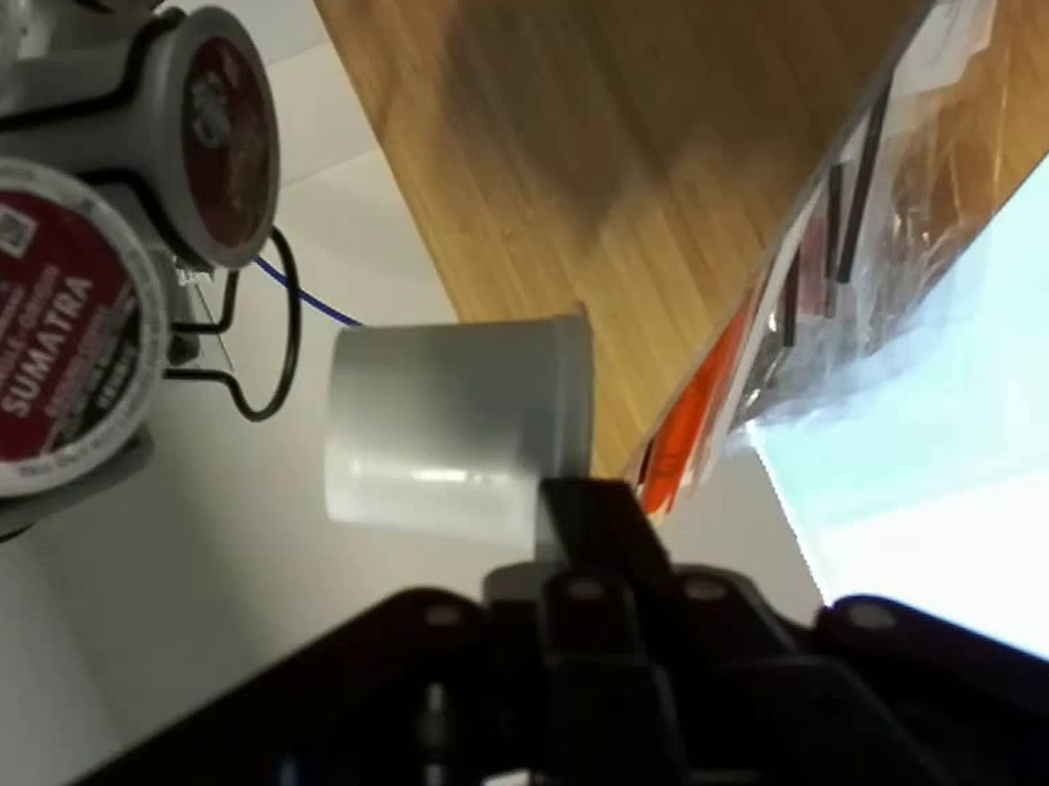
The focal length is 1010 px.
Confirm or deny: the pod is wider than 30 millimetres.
yes
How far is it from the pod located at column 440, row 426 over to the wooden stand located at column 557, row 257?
129 millimetres
